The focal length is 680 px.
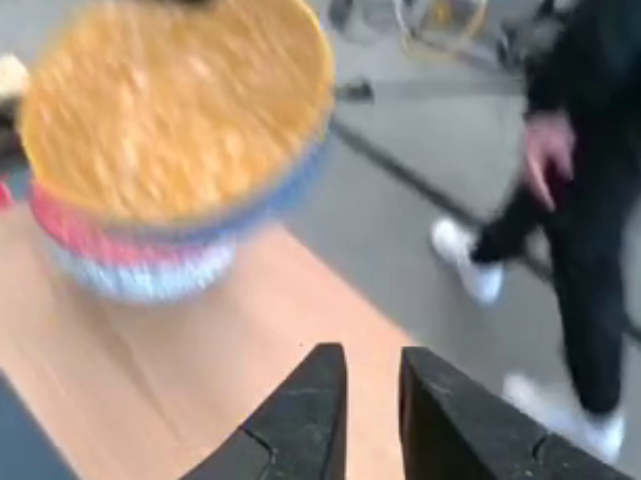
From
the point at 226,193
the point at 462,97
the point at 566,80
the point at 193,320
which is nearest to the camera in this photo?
the point at 226,193

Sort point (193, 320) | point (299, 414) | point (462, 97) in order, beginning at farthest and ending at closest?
point (462, 97) → point (193, 320) → point (299, 414)

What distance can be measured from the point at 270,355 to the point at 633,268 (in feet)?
6.332

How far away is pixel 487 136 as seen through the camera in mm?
2425

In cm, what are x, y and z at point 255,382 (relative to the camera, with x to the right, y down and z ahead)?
(-3.6, 8.0, 37.2)

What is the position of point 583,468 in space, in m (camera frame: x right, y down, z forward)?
(0.025, 0.022, 0.064)

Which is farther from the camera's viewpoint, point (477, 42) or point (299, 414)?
point (477, 42)

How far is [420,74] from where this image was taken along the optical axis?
8.729 ft

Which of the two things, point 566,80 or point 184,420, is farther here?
point 566,80

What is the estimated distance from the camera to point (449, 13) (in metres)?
3.067

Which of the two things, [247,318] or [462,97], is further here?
[462,97]

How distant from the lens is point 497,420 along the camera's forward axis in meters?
0.076

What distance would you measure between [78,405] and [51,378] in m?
0.022

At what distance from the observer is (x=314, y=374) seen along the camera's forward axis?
0.295ft

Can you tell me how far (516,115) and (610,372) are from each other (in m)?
1.426

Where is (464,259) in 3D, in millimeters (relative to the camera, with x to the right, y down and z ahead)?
(394, 56, 1850)

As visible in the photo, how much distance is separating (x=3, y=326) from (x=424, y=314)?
4.713 feet

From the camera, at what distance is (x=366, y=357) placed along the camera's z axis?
1.325 ft

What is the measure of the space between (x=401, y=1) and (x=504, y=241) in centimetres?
179.9

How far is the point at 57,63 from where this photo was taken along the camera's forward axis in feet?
1.048

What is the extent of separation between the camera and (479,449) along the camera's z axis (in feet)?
0.225

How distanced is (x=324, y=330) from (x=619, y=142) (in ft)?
2.779

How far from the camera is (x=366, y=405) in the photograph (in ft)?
1.248
